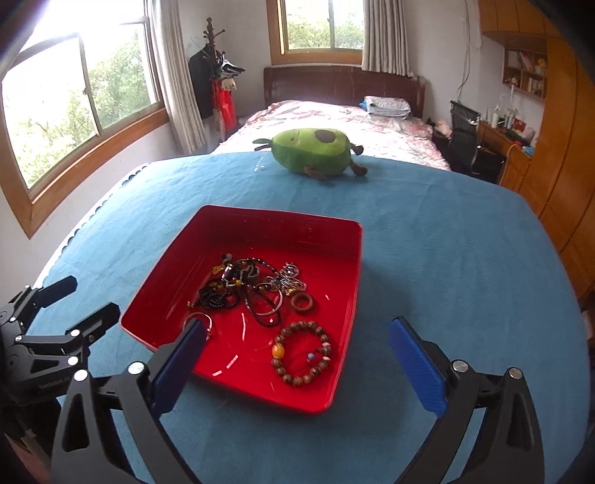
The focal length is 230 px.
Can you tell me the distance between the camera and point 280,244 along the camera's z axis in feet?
1.172

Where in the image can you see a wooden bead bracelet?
(301, 352)

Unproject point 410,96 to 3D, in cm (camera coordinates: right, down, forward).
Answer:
(122.6, -170.5, 181.5)

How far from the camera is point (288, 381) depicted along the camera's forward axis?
0.712 ft

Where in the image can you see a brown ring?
[301, 301]

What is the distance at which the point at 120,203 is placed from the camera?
52.3 centimetres

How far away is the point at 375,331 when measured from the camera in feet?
0.835

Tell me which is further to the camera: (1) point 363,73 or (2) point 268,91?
(2) point 268,91

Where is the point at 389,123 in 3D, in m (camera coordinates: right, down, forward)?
(0.841, -1.194, 1.722)

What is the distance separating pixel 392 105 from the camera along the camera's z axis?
1695mm

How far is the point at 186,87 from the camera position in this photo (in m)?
1.381

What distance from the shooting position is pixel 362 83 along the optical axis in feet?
6.128

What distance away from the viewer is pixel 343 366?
230 mm

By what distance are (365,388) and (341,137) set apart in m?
0.482

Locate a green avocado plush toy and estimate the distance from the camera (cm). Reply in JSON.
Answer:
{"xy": [312, 150], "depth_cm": 44.8}

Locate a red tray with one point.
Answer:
(331,386)

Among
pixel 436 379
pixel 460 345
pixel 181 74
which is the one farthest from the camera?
pixel 181 74

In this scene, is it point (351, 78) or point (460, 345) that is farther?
point (351, 78)

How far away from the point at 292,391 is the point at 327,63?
2.769 meters

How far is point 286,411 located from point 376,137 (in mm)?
1800

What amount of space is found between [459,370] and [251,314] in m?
0.253
